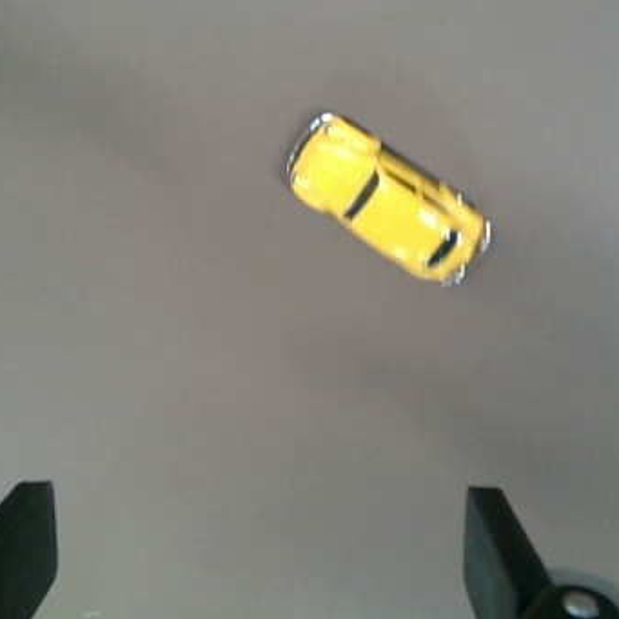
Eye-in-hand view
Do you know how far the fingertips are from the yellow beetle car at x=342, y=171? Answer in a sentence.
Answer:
Right now, the yellow beetle car at x=342, y=171 is 213 millimetres from the gripper tips.
